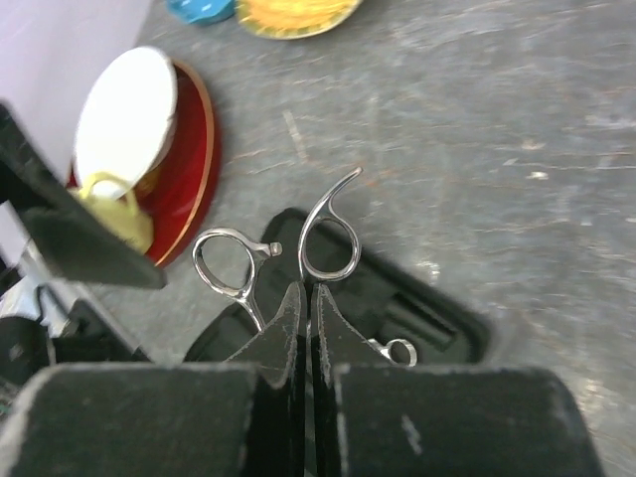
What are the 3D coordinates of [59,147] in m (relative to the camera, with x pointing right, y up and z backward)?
(-0.429, 0.153, -0.641)

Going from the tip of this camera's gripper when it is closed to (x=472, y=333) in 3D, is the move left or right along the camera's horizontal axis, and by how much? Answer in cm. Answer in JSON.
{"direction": "right", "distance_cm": 11.5}

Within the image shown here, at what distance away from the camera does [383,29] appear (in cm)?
37.3

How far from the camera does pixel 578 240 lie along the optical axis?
26.7 cm

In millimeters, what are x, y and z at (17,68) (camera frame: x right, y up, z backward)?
(-435, 250, -560)

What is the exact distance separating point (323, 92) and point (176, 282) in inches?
10.91

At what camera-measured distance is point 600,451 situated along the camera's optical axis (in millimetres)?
245

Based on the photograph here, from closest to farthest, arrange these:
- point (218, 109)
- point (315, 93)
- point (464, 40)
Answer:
point (464, 40) < point (315, 93) < point (218, 109)

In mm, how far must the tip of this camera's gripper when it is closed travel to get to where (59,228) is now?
147

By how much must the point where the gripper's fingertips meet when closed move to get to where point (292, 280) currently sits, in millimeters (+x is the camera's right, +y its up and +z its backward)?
(-20, -19, -222)

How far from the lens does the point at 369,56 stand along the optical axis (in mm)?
376

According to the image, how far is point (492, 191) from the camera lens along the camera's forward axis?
0.987 feet

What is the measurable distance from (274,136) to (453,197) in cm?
20.5

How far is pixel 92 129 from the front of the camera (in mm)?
547

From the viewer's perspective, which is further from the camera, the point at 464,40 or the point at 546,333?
the point at 464,40

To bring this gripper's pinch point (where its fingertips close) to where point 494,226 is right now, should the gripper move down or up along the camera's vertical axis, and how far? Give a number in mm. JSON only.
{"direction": "up", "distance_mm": 31}

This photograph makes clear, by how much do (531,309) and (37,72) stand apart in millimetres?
716

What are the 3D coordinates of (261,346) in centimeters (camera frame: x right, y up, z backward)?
(-1.2, -2.4, -8.8)

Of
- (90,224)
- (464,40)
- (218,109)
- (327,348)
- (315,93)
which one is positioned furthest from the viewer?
(218,109)

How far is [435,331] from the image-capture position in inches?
11.47

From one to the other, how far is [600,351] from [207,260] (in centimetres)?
37.2

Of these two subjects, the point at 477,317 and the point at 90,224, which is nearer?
the point at 90,224

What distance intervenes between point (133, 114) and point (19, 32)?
21.7 centimetres

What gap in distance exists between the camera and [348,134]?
0.375m

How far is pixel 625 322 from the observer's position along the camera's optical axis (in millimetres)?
248

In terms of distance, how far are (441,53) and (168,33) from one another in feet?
1.348

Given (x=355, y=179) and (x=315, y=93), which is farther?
(x=315, y=93)
